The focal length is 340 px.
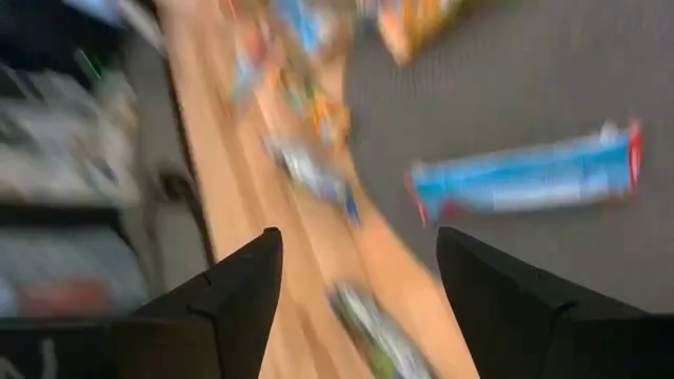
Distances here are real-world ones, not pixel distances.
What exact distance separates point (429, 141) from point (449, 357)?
152 millimetres

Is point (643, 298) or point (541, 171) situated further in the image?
point (541, 171)

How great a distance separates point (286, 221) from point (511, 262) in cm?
27.3

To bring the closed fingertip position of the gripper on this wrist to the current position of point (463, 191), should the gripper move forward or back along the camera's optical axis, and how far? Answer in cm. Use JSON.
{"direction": "forward", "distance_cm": 12.8}

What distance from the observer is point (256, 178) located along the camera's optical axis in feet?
1.224

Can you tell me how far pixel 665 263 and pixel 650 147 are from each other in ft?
0.198

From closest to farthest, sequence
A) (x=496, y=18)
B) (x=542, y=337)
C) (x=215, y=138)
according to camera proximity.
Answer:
(x=542, y=337) → (x=496, y=18) → (x=215, y=138)

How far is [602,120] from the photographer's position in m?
0.195

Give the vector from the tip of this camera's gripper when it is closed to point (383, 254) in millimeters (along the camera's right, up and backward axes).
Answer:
(28, -33, -160)

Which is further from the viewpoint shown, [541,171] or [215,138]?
[215,138]

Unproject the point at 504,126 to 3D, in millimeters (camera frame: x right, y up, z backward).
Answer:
(113, 41, -227)

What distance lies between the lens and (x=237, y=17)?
0.440 m

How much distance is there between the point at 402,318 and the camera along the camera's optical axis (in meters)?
0.252

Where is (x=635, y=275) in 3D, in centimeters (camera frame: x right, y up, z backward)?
(15.8, -4.6, -17.8)

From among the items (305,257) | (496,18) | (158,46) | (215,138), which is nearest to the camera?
(496,18)

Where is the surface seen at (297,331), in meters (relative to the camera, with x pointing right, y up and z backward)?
(-0.034, -0.130, -0.310)

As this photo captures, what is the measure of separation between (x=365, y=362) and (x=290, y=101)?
0.831ft

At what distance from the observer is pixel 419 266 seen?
25.0 cm

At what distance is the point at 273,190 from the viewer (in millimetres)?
354

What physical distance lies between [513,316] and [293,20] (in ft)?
1.157

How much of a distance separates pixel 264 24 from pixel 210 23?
126mm

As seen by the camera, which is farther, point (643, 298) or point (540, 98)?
point (540, 98)

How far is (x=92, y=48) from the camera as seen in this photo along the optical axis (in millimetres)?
692

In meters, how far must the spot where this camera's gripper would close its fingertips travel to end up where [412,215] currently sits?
0.156

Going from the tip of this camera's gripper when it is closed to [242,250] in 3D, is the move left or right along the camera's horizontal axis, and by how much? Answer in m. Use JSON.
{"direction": "left", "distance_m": 0.035}

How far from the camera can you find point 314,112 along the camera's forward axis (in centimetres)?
33.3

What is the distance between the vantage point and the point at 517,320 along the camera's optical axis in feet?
0.221
